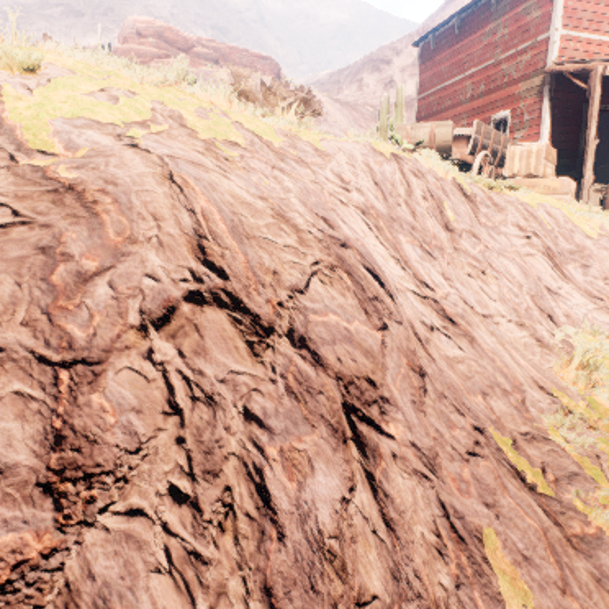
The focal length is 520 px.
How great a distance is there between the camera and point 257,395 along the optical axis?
196cm

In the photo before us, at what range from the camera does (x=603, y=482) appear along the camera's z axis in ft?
10.6

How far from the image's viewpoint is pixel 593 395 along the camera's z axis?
4.43 meters

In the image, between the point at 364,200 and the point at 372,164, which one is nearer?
the point at 364,200

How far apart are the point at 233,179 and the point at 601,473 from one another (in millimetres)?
2993

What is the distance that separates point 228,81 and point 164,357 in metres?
5.43

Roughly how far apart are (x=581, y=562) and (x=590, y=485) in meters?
0.73

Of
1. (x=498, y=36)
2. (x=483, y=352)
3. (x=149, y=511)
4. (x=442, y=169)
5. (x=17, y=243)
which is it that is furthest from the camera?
(x=498, y=36)

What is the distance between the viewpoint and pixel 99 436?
1527 mm

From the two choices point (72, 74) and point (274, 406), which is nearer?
point (274, 406)

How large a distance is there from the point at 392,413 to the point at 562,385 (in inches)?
109

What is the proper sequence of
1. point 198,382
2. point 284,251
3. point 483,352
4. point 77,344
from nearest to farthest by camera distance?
1. point 77,344
2. point 198,382
3. point 284,251
4. point 483,352

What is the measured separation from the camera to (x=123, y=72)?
4.76 metres

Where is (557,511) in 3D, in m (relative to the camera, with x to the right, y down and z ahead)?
(1.32, 1.08, 2.71)

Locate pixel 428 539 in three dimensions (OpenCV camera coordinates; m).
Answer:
(0.50, 0.95, 2.10)

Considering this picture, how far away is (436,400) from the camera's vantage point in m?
2.91

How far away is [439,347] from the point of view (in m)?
3.81

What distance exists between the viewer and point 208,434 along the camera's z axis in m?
1.72

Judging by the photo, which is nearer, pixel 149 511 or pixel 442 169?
pixel 149 511

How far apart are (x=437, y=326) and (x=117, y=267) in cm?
273

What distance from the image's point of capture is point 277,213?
10.6 ft

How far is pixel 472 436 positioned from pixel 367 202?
9.02ft

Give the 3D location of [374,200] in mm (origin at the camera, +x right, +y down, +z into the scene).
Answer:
(675, -1001, 5076)
